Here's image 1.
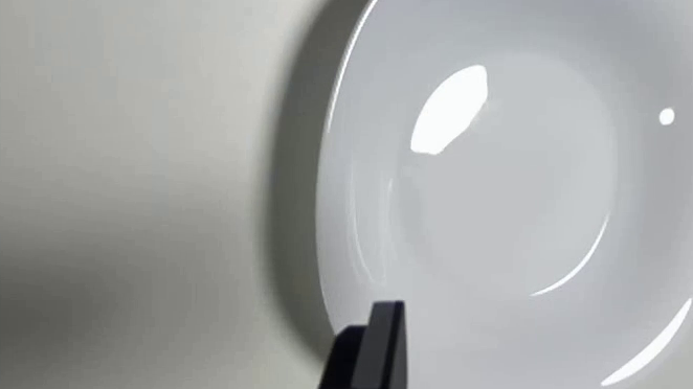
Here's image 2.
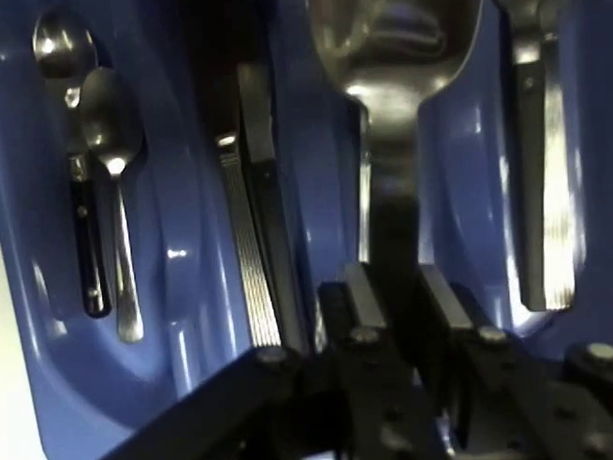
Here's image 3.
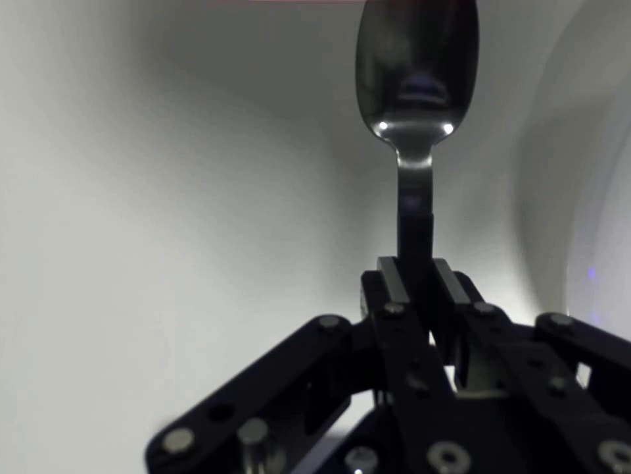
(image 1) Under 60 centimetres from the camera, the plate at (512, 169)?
yes
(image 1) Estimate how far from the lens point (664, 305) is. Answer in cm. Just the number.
34.9
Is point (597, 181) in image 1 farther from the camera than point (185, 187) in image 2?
yes
